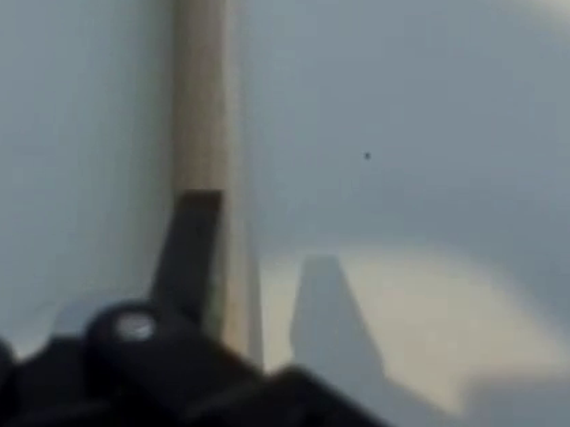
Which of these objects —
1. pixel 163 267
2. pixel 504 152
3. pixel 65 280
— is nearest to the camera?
pixel 163 267

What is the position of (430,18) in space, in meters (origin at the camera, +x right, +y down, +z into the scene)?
(0.031, -0.042, 0.210)

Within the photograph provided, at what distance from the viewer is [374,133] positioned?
0.687ft

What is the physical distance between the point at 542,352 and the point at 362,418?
0.11 meters

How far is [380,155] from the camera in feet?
0.69

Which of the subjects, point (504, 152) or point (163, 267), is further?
point (504, 152)

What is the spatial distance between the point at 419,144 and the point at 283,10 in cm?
4.3

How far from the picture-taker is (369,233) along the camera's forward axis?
0.21 metres

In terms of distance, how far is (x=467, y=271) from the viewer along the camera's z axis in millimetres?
202

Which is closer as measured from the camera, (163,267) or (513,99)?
(163,267)

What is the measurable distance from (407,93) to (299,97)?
0.077 ft

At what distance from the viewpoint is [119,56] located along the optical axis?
0.23 meters

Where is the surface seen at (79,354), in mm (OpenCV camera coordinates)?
(-24, 16, 120)

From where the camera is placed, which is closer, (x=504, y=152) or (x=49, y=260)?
(x=504, y=152)

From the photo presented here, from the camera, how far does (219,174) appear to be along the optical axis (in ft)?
0.66

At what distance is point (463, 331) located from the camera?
201 mm

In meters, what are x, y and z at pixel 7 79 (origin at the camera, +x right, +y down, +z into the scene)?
(-0.065, -0.032, 0.233)

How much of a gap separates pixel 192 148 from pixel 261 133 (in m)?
0.02

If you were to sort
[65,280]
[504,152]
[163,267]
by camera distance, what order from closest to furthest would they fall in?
[163,267], [504,152], [65,280]

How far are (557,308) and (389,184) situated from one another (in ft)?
0.14

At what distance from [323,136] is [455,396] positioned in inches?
2.33

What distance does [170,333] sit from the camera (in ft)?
0.38

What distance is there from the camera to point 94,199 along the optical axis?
8.79 inches
